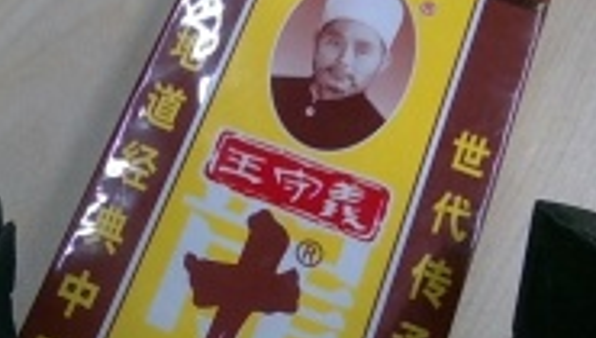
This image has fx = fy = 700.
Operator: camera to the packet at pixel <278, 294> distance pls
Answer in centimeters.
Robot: About 10.8 cm from the camera.
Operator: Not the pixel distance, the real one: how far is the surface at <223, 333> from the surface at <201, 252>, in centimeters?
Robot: Looks like 1.3 cm.
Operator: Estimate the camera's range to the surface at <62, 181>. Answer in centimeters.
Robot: Roughly 13.1 cm from the viewpoint.
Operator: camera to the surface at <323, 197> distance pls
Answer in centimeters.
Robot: 11.3 cm.
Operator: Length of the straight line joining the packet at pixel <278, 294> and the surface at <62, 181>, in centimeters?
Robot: They're about 5.1 cm apart.
